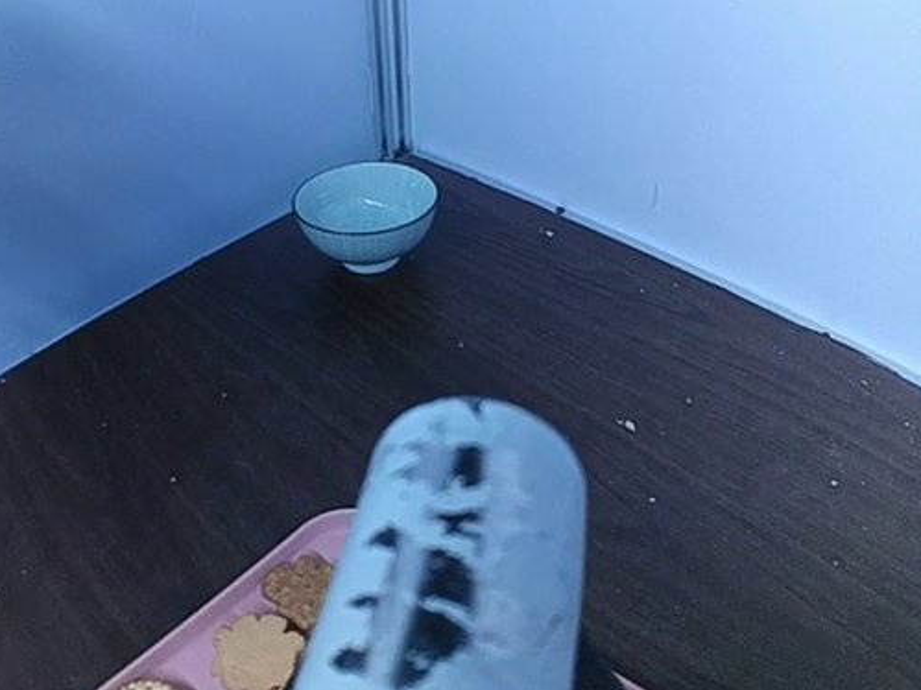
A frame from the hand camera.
Q: To aim the TCP right at the pink tray near <178, 659>, is that up or down in the image? Reply in plain English.
A: Down, as the camera sees it.
Q: Are the gripper fingertips closer than 40 inches to the pale blue bowl near <362, 213>? Return a boolean.
A: True
Q: how far till the fingertips are even with the pink tray near <178, 659>
Reply in plain English.
A: The pink tray near <178, 659> is 4 inches ahead.
Q: If you want to line up with the pink tray near <178, 659>, is it a left or a right move? Reply in plain English.
A: Easy: left.
